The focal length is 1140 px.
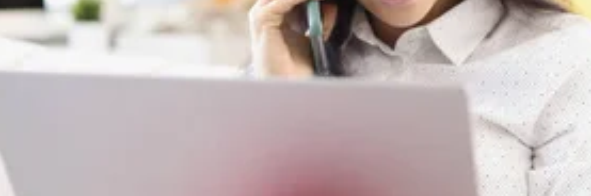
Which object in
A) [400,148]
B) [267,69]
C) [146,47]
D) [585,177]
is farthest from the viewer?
[146,47]

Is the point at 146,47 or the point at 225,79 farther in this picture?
the point at 146,47

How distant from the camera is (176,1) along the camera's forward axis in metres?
4.02

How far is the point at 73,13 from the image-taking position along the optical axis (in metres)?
3.56

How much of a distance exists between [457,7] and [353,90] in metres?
0.53

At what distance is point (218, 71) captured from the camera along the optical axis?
5.09 feet

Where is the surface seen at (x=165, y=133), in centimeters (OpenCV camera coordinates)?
(-8, 2, 73)

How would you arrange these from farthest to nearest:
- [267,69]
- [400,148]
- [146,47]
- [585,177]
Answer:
[146,47]
[267,69]
[585,177]
[400,148]

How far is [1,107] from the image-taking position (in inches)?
32.1

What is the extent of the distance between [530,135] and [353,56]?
0.25 meters

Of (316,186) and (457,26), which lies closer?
(316,186)

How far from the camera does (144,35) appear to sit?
139 inches

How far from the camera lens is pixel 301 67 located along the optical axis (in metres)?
1.24

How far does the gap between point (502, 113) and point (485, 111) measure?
0.7 inches

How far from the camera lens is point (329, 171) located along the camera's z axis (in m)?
0.69

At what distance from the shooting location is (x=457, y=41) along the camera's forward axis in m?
1.16

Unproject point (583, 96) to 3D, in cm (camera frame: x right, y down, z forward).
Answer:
(27, 0, 107)

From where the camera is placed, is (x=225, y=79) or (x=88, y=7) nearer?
(x=225, y=79)

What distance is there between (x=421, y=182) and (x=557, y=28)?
1.73 feet

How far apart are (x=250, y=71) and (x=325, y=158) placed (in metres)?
0.64

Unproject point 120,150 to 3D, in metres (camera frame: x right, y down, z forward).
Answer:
(-0.12, 0.03, 0.76)

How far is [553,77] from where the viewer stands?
108cm

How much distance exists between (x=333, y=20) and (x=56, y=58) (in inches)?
19.1
